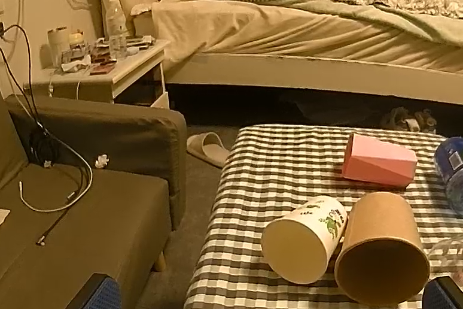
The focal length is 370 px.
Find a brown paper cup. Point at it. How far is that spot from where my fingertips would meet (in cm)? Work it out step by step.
Where the fingertips would meet: pixel (269, 270), depth ≈ 13.1 cm
Brown paper cup: pixel (381, 267), depth ≈ 35.6 cm
Forward = object depth − fingertip depth = 35.6 − 13.1 = 22.5 cm
Right of the fingertips ≈ 11.4 cm
Down from the fingertips ≈ 6.0 cm
Straight-line distance = √(forward² + right² + down²) = √(22.5² + 11.4² + 6.0²) = 25.9 cm
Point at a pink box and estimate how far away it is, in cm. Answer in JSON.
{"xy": [378, 161], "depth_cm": 47.5}
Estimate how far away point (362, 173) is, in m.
0.485
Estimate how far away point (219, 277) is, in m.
0.364
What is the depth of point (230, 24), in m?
1.446
